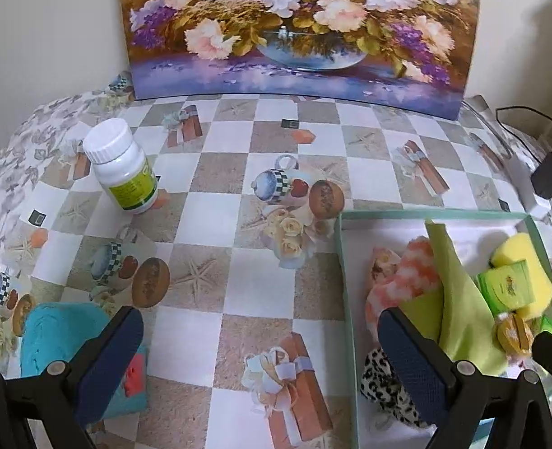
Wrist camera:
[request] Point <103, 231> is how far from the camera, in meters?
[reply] Its depth is about 0.275 m.
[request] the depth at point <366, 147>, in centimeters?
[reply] Point <366, 147> sits about 34.6 cm away.
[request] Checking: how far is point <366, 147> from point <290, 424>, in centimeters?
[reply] They're about 32.8 cm apart.
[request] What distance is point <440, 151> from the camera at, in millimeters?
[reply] 350 mm, roughly.
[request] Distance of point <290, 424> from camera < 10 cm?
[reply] no
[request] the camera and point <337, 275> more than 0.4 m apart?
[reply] no
